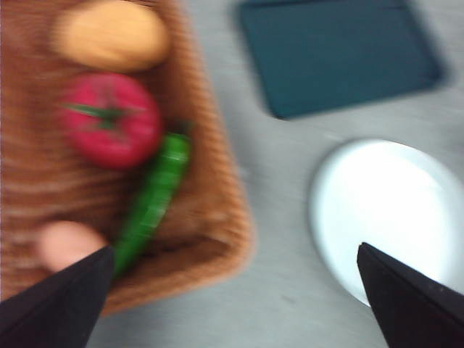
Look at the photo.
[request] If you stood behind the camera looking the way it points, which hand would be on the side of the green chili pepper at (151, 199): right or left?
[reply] left
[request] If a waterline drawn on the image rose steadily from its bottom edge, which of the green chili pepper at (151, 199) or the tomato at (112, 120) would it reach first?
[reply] the green chili pepper
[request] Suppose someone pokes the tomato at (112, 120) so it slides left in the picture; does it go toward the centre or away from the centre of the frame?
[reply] away from the centre
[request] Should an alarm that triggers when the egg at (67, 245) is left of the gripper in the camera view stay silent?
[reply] no
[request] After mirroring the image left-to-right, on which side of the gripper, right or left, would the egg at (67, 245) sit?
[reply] right
